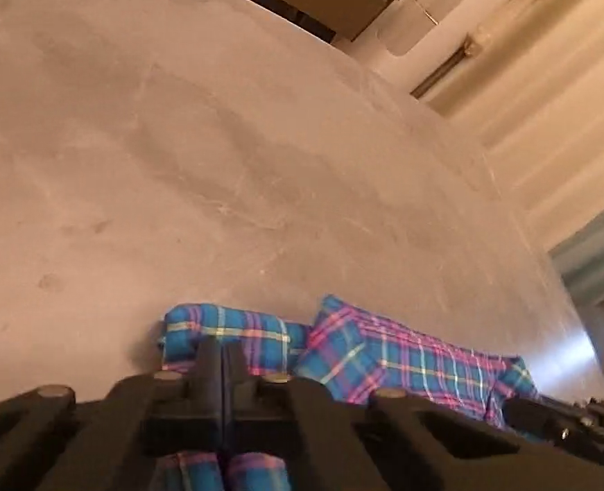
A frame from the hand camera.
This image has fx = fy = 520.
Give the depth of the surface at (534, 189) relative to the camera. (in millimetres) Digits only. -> 1690
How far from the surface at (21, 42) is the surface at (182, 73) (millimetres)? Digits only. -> 92
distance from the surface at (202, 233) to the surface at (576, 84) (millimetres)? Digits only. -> 1808
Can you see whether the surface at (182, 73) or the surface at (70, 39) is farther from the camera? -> surface at (182, 73)
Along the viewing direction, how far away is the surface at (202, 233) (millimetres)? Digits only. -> 199
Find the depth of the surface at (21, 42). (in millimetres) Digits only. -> 182
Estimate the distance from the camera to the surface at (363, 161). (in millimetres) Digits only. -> 362
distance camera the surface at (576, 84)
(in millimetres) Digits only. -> 1578
